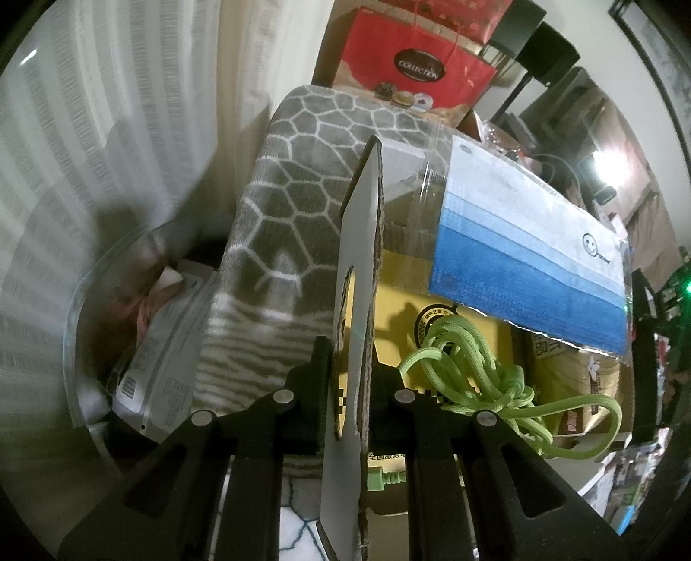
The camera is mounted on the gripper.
In this image, is the surface at (145, 259) over 20 centimeters away from the camera?
Yes.
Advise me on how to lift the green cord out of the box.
Grip the bundled loops together and lift slowly so the loose end doesn't snag on the box.
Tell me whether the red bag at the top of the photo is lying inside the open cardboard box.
No, it isn't.
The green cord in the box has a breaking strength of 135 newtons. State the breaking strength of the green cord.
The green cord's breaking strength is 135 newtons.
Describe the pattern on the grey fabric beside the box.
It has a network of pale lines forming irregular, rounded cells, with wavy stripes lower down.
